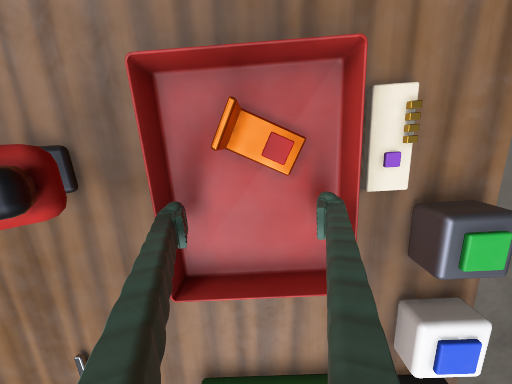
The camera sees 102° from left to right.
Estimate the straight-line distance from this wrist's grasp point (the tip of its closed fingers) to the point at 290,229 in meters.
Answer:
0.073

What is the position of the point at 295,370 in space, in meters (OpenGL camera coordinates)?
(0.065, -0.292, -0.340)

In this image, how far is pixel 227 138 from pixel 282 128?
0.215 feet

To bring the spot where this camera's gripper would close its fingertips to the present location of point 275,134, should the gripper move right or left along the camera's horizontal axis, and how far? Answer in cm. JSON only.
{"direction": "right", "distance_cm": 2.7}

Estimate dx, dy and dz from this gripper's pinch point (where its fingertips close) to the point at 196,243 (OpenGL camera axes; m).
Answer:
(-0.076, -0.046, -0.052)

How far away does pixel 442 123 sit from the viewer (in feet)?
0.807

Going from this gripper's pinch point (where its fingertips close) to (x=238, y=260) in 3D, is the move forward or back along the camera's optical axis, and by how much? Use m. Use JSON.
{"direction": "forward", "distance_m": 0.057}

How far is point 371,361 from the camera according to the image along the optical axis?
0.197 ft

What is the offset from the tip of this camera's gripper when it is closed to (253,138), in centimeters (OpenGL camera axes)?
(0.2, 8.6, -0.9)

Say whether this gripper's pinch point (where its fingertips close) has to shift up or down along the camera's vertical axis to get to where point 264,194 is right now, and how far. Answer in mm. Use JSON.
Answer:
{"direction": "up", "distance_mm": 21}

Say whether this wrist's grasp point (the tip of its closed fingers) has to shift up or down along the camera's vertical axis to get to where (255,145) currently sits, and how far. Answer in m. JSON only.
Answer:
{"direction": "up", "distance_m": 0.079}

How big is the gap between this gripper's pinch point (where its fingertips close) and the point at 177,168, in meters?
0.111

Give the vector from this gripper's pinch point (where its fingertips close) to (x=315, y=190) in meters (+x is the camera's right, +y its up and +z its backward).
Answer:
(0.081, 0.026, -0.032)

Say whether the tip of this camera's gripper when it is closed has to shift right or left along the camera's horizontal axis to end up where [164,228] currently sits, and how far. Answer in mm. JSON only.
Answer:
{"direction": "left", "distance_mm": 70}

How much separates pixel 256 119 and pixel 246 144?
3.0cm

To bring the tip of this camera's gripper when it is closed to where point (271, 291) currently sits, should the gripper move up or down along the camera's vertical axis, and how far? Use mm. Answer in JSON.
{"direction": "down", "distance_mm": 99}

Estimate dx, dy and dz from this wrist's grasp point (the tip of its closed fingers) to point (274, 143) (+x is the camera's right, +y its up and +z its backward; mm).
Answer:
(26, 80, -5)

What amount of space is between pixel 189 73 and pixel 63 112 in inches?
6.33

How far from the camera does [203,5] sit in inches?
8.69

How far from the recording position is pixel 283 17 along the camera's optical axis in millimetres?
222
